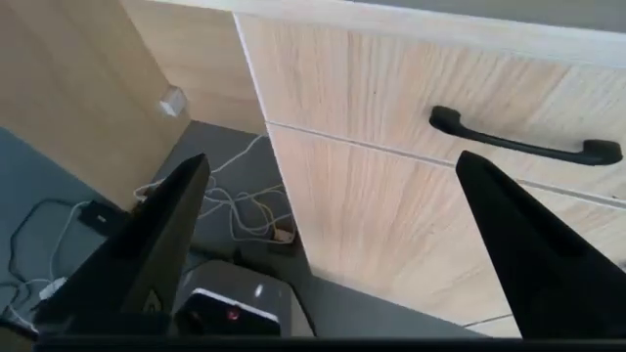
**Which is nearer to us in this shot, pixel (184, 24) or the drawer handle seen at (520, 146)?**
drawer handle seen at (520, 146)

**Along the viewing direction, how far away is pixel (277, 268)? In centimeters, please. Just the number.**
110.6

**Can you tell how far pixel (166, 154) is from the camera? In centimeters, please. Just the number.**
137.1

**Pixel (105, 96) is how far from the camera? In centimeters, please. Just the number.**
101.5

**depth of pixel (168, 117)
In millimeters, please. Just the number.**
1321

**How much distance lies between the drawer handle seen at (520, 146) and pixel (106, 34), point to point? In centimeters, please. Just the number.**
114.0

